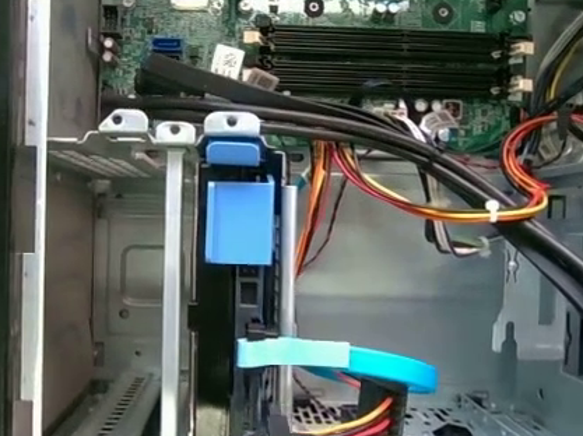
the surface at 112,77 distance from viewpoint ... 30.7 centimetres
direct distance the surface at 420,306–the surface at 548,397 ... 8.3 centimetres
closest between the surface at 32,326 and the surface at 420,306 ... The surface at 32,326
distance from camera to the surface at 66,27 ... 23.8 centimetres
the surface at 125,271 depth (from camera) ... 31.9 centimetres
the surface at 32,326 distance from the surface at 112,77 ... 18.7 centimetres
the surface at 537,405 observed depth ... 31.2 centimetres
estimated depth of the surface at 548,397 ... 30.1 centimetres
